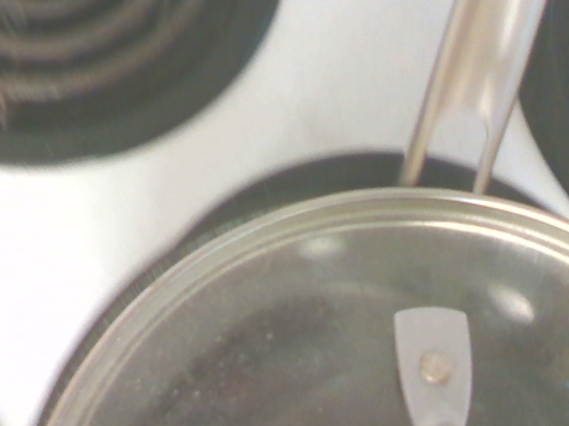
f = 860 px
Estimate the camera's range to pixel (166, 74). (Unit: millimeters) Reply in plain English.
331 millimeters.

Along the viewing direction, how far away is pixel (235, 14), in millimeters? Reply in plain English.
The camera is 339 millimeters from pixel (235, 14).

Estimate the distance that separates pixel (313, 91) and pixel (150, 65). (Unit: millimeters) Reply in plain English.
I'd say 64 millimeters.

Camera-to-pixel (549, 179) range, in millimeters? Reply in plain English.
The camera is 321 millimeters from pixel (549, 179).

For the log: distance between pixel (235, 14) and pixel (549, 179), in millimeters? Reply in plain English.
Estimated: 136 millimeters.

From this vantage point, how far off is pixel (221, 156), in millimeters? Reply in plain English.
Somewhere near 327 millimeters.

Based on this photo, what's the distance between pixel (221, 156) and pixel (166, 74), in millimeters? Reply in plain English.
39 millimeters

